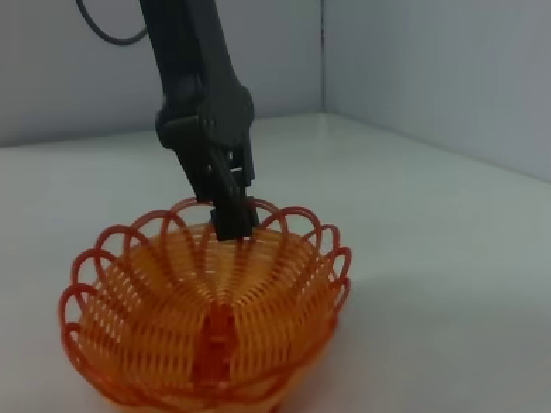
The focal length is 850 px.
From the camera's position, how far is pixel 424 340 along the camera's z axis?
1.381 feet

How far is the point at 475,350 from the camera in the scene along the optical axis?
41.0 cm

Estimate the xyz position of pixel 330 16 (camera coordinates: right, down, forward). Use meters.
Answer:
(0.060, -0.209, 0.939)

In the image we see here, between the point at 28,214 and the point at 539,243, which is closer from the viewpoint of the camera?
the point at 539,243

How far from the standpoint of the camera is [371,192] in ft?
2.200

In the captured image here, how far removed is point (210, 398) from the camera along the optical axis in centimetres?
32.9

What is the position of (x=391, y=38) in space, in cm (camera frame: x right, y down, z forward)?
(11.4, -16.6, 84.3)

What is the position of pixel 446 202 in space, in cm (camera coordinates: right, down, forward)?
(12.8, -0.3, 63.9)

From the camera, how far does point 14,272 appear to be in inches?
20.41

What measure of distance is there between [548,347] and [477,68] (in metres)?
0.380

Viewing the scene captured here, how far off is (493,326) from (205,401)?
0.176 m

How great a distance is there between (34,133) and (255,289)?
50.3cm

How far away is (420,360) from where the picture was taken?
40.2 cm

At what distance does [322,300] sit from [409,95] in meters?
0.472

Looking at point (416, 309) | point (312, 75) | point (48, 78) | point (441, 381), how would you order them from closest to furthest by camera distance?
point (441, 381)
point (416, 309)
point (48, 78)
point (312, 75)

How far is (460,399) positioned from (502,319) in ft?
0.294

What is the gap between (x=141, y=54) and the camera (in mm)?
876

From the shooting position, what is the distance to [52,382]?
15.39 inches

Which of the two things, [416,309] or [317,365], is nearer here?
[317,365]

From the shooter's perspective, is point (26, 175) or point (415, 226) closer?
point (415, 226)

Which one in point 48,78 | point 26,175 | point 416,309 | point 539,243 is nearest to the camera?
point 416,309

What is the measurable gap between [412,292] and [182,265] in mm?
135

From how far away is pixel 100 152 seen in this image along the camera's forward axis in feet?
2.663
